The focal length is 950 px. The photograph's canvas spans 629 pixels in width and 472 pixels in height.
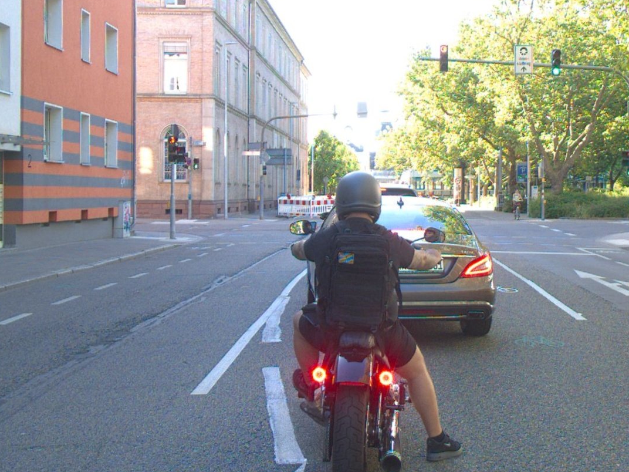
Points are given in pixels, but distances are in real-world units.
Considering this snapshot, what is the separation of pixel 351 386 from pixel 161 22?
46.3m

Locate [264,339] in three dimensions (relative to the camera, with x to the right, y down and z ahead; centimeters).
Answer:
(-52, 103, 1012)

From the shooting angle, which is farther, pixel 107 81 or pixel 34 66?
pixel 107 81

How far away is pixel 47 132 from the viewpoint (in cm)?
2501

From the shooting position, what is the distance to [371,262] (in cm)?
482

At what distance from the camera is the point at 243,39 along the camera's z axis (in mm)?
58442

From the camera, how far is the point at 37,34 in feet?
76.1

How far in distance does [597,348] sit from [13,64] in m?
16.6

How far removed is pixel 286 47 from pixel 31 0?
57.7 m

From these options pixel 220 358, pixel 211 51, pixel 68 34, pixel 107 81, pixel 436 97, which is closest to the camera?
pixel 220 358

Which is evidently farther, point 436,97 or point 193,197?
point 436,97

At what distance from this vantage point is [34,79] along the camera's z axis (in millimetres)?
23033

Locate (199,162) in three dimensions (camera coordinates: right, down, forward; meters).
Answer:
(-5.79, -3.57, 48.58)

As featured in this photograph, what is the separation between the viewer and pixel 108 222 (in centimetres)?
2976

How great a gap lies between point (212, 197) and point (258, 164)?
601 inches

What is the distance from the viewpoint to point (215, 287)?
1574 cm

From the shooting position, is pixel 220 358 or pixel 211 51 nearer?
pixel 220 358

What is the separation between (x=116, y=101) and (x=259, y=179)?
3427 cm

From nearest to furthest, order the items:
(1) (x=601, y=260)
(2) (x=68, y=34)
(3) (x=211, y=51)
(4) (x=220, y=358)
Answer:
(4) (x=220, y=358)
(1) (x=601, y=260)
(2) (x=68, y=34)
(3) (x=211, y=51)

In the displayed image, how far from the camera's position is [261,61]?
64.4 meters

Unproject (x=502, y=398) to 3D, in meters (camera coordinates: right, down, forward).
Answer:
(1.40, 1.16, 7.03)

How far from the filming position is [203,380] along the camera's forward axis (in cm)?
795

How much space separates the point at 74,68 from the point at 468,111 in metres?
47.3
